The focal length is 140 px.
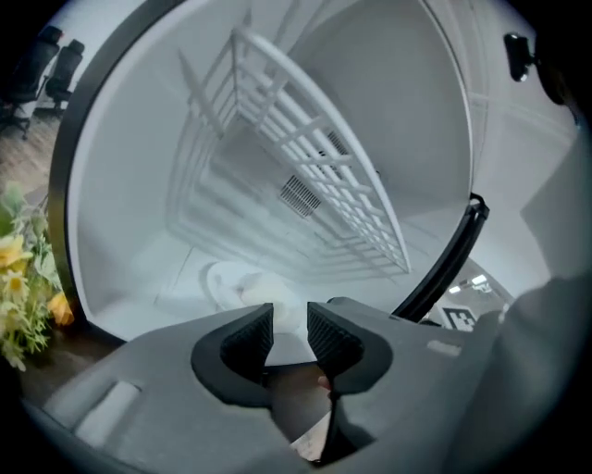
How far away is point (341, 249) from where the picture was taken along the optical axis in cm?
35.5

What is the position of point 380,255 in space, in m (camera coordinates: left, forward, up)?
(-0.186, 0.271, -0.041)

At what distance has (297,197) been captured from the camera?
27.4 cm

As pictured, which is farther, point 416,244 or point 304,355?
point 416,244

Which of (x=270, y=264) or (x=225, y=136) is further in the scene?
(x=270, y=264)

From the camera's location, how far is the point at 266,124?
12.5cm

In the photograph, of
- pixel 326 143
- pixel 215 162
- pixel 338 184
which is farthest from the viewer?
pixel 215 162

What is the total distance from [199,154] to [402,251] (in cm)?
28.5

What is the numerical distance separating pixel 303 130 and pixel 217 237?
0.782 feet

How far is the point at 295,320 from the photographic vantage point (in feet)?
0.753

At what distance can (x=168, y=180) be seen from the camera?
107 mm

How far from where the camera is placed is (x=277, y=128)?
0.118 m

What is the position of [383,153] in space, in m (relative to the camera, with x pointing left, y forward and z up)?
(-0.204, 0.261, 0.190)

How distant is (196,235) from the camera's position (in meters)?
0.226

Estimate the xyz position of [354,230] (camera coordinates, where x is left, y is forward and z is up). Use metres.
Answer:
(-0.142, 0.312, 0.014)

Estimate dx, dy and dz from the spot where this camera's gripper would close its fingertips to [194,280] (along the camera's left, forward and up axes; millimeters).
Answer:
(141, 49, -7)

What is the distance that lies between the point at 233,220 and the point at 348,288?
11.00 inches

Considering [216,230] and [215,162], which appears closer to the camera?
[215,162]

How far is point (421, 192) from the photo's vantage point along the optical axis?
250mm

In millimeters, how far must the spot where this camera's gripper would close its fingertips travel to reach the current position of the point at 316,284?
262

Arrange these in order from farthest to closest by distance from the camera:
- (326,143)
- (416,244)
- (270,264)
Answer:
1. (270,264)
2. (416,244)
3. (326,143)

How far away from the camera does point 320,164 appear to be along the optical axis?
127 millimetres

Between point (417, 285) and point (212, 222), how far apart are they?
395 millimetres

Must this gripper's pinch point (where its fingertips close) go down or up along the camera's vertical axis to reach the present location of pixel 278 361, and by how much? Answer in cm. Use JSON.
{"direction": "down", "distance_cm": 11.4}

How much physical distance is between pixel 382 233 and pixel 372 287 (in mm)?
143

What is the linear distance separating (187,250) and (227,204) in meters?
0.103

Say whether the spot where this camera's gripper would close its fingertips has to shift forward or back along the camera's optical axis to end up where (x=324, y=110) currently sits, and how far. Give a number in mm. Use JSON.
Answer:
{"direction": "back", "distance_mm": 51}
